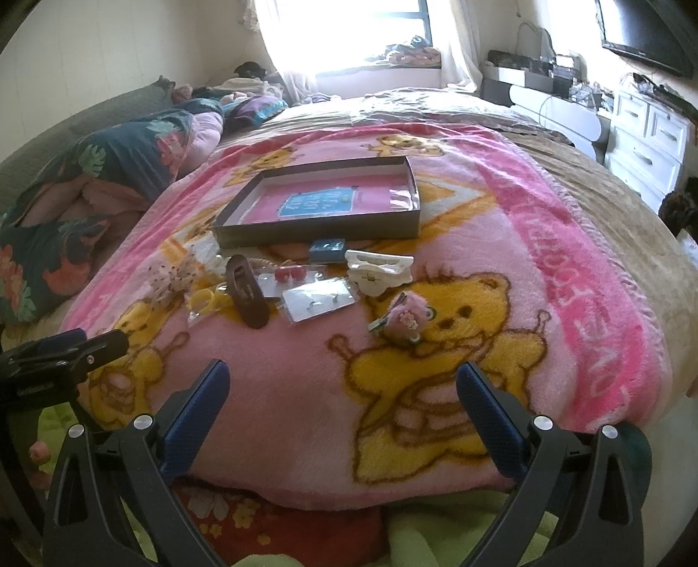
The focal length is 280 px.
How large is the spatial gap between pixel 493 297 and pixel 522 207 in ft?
0.755

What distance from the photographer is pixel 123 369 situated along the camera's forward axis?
0.828 ft

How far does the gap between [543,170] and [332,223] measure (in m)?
0.493

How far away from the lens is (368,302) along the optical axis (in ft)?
0.924

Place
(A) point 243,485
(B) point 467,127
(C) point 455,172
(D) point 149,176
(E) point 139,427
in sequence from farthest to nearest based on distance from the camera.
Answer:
(B) point 467,127, (D) point 149,176, (C) point 455,172, (A) point 243,485, (E) point 139,427

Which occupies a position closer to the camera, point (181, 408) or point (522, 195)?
point (181, 408)

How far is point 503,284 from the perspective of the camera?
27.0 centimetres

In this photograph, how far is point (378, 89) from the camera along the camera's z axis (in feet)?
7.775

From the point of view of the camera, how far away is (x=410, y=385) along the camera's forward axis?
0.696 ft

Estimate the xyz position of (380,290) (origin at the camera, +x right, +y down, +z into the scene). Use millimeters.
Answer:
(33, 7, 289)

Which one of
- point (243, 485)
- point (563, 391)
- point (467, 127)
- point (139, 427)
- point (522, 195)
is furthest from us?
point (467, 127)

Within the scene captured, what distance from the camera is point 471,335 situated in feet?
0.760

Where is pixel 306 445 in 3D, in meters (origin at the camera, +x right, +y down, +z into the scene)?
(-0.034, 0.133, 0.199)

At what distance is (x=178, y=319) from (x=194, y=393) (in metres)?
0.251

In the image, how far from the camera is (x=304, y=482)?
0.190 m

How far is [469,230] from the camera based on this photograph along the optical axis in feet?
1.154

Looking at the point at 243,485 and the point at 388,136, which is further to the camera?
the point at 388,136

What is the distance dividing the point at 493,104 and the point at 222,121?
4.556 ft

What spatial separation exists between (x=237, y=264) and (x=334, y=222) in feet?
0.434

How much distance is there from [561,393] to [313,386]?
0.220m

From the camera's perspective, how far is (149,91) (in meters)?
1.321

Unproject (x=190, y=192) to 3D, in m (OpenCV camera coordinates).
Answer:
(-0.448, -0.261, 0.669)

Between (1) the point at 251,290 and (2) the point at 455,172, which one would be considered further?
(2) the point at 455,172
